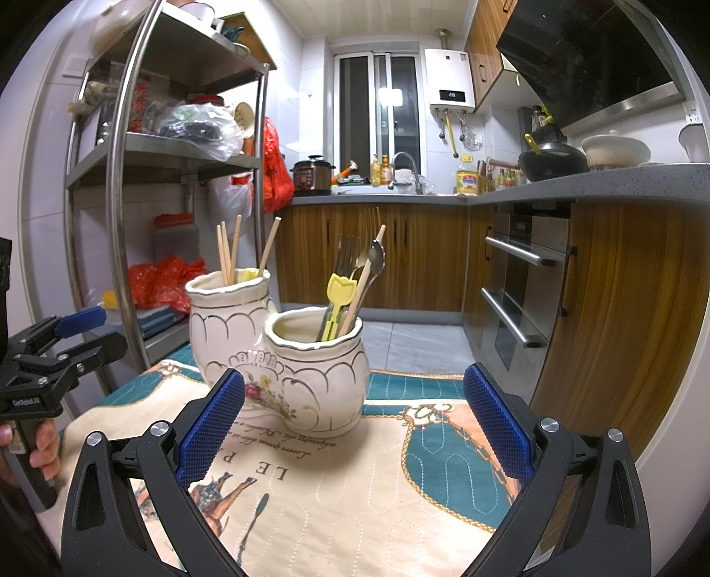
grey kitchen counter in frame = Yes
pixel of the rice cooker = (311, 172)
